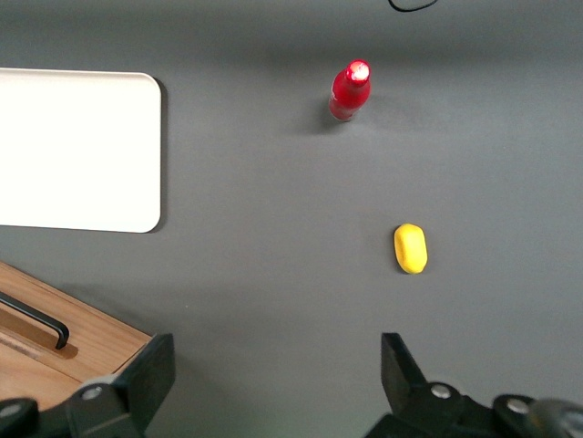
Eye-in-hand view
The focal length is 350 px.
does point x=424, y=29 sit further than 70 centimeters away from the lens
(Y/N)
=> N
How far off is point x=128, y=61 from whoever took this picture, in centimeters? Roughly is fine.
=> It's roughly 58 centimeters from the lens.
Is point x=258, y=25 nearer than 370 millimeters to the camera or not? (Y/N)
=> N
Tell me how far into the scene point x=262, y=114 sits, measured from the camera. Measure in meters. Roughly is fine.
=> Roughly 0.58 meters from the viewpoint.
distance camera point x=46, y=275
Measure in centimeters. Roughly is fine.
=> Close to 62 centimeters.
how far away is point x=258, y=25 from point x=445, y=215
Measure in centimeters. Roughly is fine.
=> It comes to 44 centimeters.
